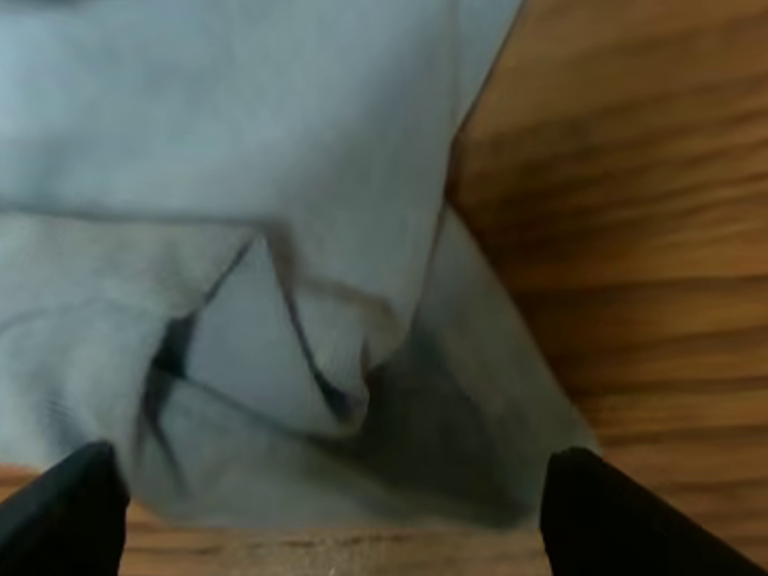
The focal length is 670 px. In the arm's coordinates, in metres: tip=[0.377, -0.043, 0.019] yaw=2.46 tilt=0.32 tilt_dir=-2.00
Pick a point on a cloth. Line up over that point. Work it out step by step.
Cloth: pixel (79, 91)
Going straight down, the gripper lands at: (344, 413)
Offset right in the image: about -0.049 m
Offset up in the image: about 0.057 m
Image right, in the arm's axes = (cos(yaw), sin(yaw)) = (cos(2.46), sin(2.46)) = (-0.777, 0.630)
Image up, in the arm's axes = (-sin(yaw), cos(yaw)) = (-0.630, -0.777)
Move = offset right * image right + offset up * image up = -0.049 * (-0.777, 0.630) + 0.057 * (-0.630, -0.777) = (0.002, -0.075) m
New position = tip + move = (0.377, -0.043) + (0.002, -0.075) = (0.379, -0.118) m
Distance to move = sqrt(0.002^2 + (-0.075)^2) = 0.075 m
Lined up before the move (within 0.02 m)? 0.075 >= 0.02, so no
